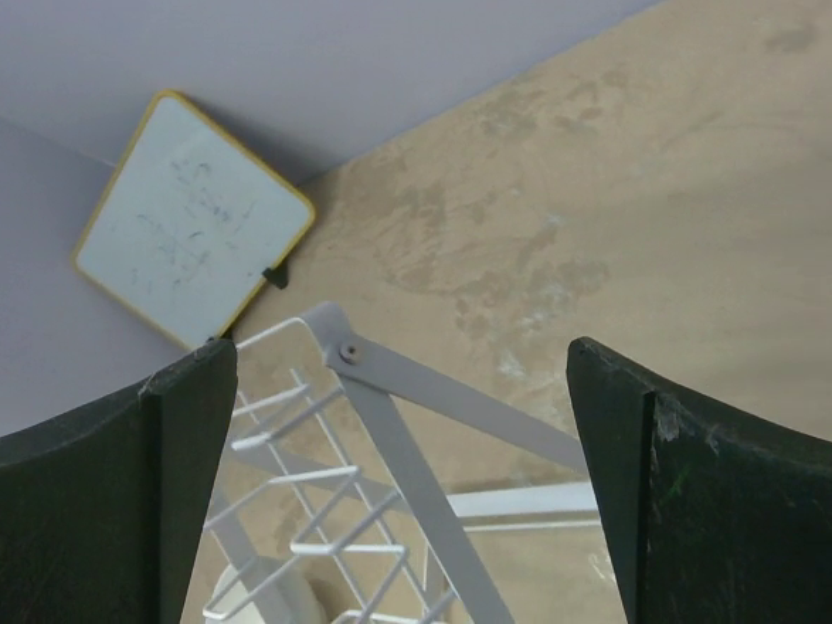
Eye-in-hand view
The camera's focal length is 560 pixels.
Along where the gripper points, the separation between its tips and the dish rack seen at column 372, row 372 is 0.6 centimetres.
